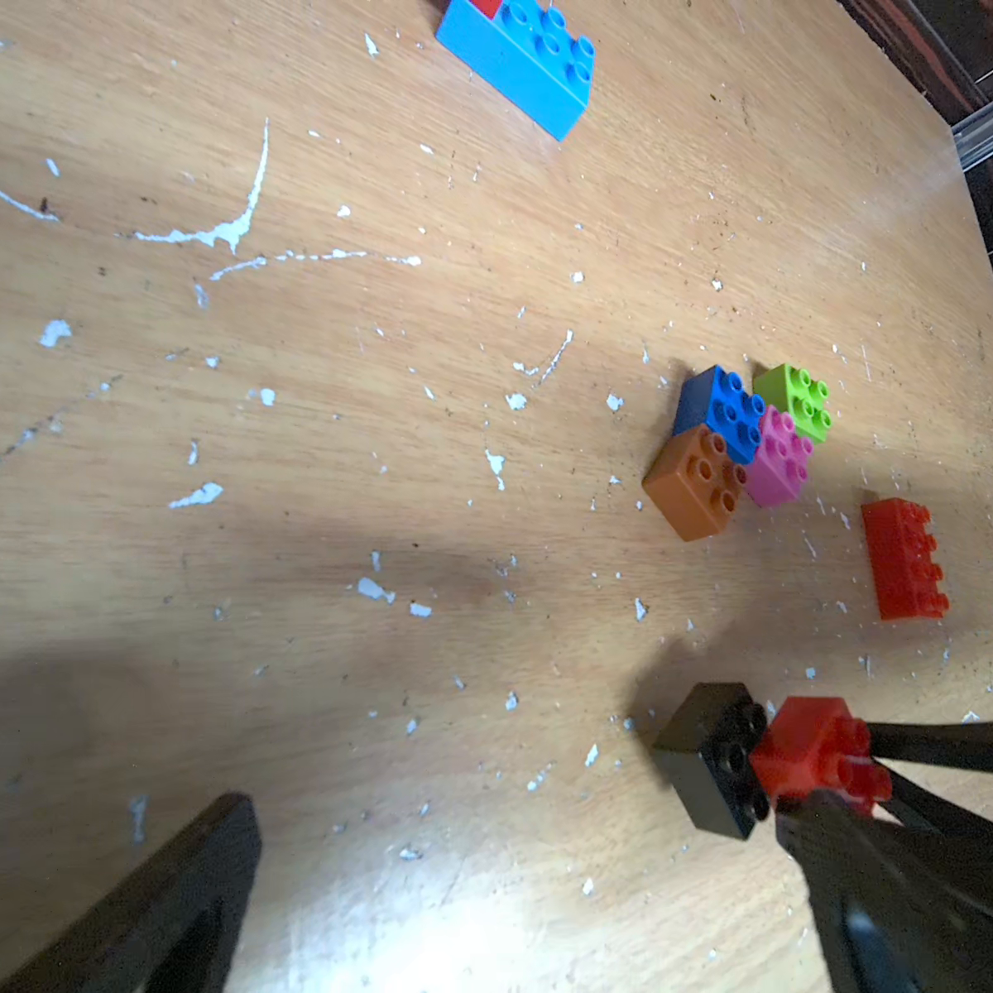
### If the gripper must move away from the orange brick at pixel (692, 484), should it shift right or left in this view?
left

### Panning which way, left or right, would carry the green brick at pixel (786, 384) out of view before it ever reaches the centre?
left

